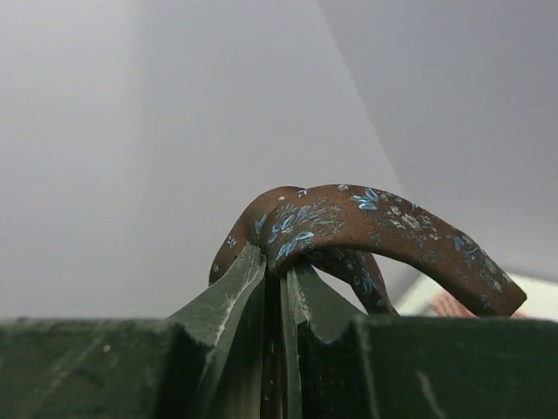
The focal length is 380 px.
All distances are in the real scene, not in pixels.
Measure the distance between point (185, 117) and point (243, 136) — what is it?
0.110m

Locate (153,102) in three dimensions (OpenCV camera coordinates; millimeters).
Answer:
(-198, -169, 598)

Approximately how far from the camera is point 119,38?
566 mm

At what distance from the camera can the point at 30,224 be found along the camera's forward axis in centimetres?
52.3

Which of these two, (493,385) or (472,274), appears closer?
(493,385)

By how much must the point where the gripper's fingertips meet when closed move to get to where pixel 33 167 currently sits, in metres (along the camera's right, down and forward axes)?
(-0.338, -0.077, 0.371)

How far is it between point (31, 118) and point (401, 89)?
0.633 metres

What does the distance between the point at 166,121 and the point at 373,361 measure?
62.7 centimetres

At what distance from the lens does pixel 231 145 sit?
0.672 meters

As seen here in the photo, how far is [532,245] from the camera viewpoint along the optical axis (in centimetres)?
72.6

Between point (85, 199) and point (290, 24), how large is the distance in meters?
0.483

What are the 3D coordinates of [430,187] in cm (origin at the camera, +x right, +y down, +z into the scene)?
(33.8, -5.0, 84.3)

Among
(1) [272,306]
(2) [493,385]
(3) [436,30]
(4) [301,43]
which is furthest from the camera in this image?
(4) [301,43]

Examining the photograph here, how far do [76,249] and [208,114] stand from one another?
0.298 meters

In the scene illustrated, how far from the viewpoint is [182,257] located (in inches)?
25.21

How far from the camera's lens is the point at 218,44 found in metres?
0.646

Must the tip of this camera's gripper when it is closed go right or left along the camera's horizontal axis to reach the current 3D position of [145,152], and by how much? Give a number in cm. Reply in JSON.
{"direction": "left", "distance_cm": 20.8}

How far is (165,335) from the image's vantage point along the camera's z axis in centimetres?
3.6

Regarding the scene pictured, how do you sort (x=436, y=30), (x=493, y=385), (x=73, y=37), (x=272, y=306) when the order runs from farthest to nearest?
(x=436, y=30) → (x=73, y=37) → (x=272, y=306) → (x=493, y=385)

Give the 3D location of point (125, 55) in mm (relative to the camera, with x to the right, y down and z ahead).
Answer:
(-234, -234, 571)

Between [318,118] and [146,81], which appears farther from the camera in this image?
[318,118]

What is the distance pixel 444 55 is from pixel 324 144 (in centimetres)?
26.6

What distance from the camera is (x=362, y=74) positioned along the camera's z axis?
0.795 metres

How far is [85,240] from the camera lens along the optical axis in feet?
1.840

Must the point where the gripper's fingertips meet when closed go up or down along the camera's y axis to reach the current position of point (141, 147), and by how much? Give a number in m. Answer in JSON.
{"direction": "up", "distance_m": 0.116}

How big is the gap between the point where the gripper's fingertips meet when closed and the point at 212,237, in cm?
52.9

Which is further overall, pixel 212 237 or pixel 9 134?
pixel 212 237
